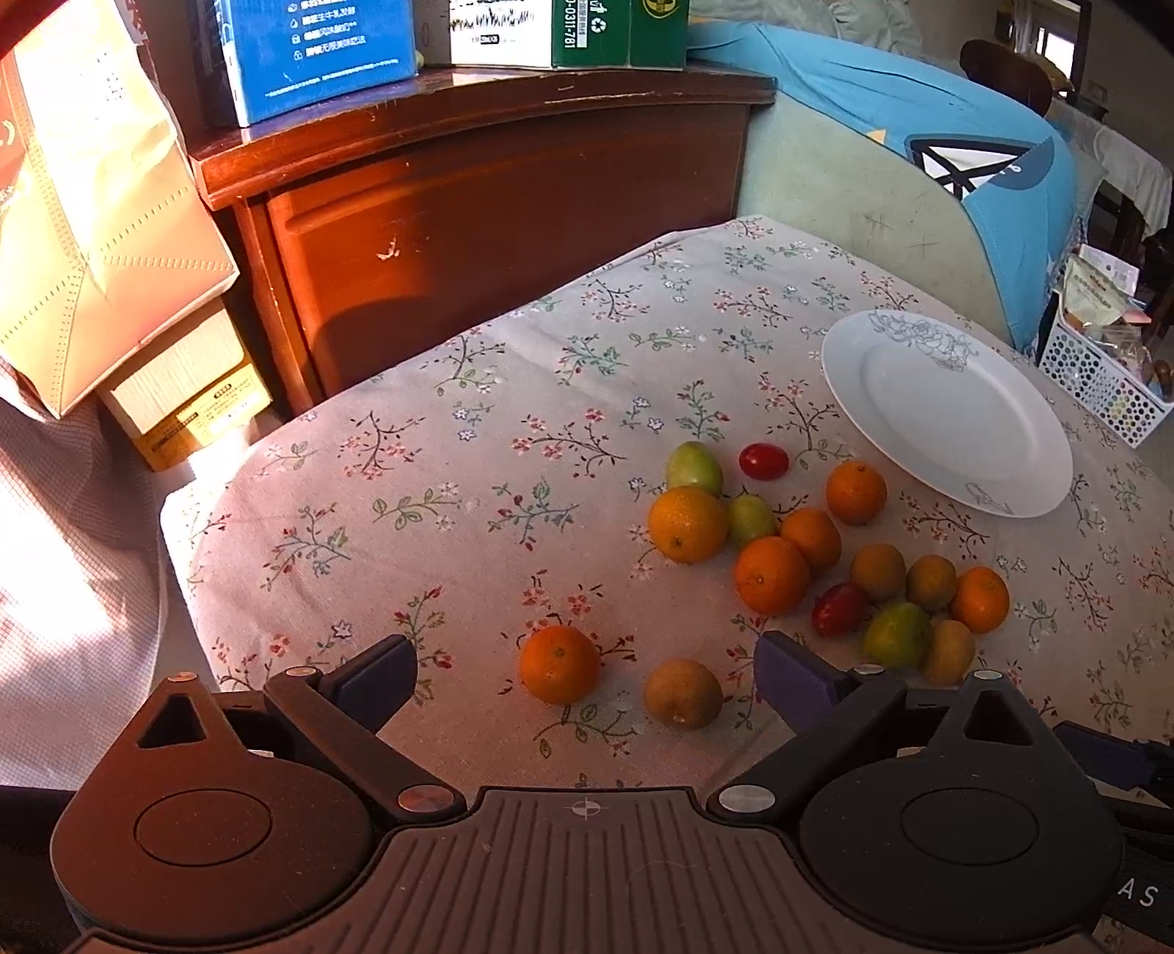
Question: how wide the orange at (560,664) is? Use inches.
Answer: Roughly 1.2 in

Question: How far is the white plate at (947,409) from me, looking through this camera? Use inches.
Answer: Roughly 12.4 in

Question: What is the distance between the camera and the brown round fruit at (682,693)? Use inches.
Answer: Roughly 7.1 in

